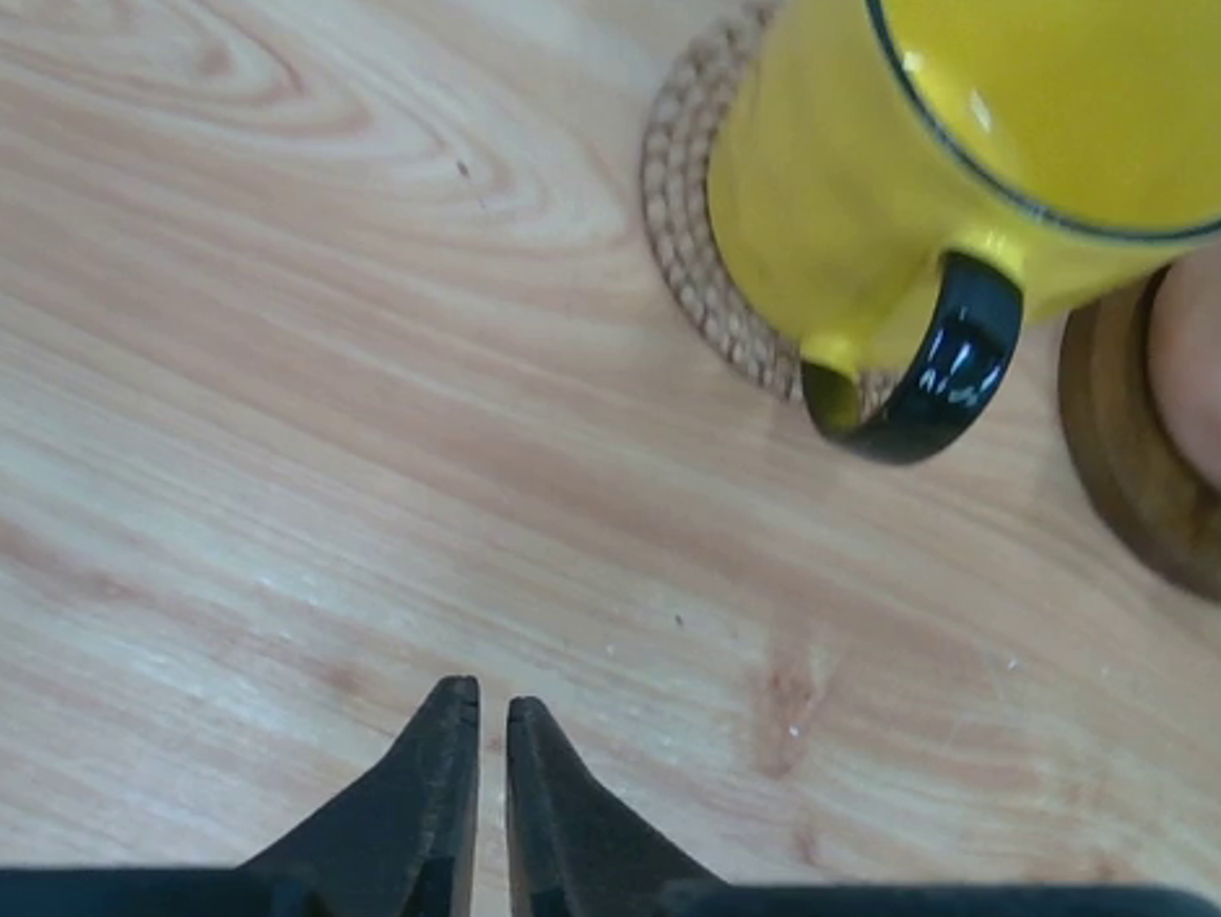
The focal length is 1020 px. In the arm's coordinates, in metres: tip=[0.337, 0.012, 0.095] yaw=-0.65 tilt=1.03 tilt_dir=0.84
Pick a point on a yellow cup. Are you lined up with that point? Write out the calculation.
Yellow cup: at (1035, 71)
Spot straight below the gripper: (442, 724)
Error right in the picture: about 0.123 m
Error up in the picture: about 0.147 m
Picture right, in the arm's axes = (cos(yaw), sin(yaw)) = (cos(-0.65), sin(-0.65)) = (0.796, -0.605)
Picture up, in the arm's axes = (-sin(yaw), cos(yaw)) = (0.605, 0.796)
Move = error right * picture right + error up * picture up = 0.123 * (0.796, -0.605) + 0.147 * (0.605, 0.796) = (0.187, 0.043) m
New position = tip + move = (0.337, 0.012) + (0.187, 0.043) = (0.524, 0.055) m
Length of the move = sqrt(0.187^2 + 0.043^2) = 0.192 m
Lined up (within 0.02 m)? 0.192 >= 0.02, so no
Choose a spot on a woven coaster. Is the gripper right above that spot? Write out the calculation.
Woven coaster: at (700, 87)
Spot straight below the gripper: (442, 724)
Error right in the picture: about 0.057 m
Error up in the picture: about 0.156 m
Picture right, in the arm's axes = (cos(yaw), sin(yaw)) = (cos(-0.65), sin(-0.65)) = (0.796, -0.605)
Picture up, in the arm's axes = (-sin(yaw), cos(yaw)) = (0.605, 0.796)
Move = error right * picture right + error up * picture up = 0.057 * (0.796, -0.605) + 0.156 * (0.605, 0.796) = (0.140, 0.090) m
New position = tip + move = (0.337, 0.012) + (0.140, 0.090) = (0.477, 0.102) m
Length of the move = sqrt(0.140^2 + 0.090^2) = 0.166 m
Lined up (within 0.02 m)? 0.166 >= 0.02, so no
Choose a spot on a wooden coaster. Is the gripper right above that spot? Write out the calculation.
Wooden coaster: at (1172, 520)
Spot straight below the gripper: (442, 724)
Error right in the picture: about 0.175 m
Error up in the picture: about 0.053 m
Picture right, in the arm's axes = (cos(yaw), sin(yaw)) = (cos(-0.65), sin(-0.65)) = (0.796, -0.605)
Picture up, in the arm's axes = (-sin(yaw), cos(yaw)) = (0.605, 0.796)
Move = error right * picture right + error up * picture up = 0.175 * (0.796, -0.605) + 0.053 * (0.605, 0.796) = (0.171, -0.064) m
New position = tip + move = (0.337, 0.012) + (0.171, -0.064) = (0.508, -0.052) m
Length of the move = sqrt(0.171^2 + (-0.064)^2) = 0.183 m
Lined up (within 0.02 m)? 0.183 >= 0.02, so no
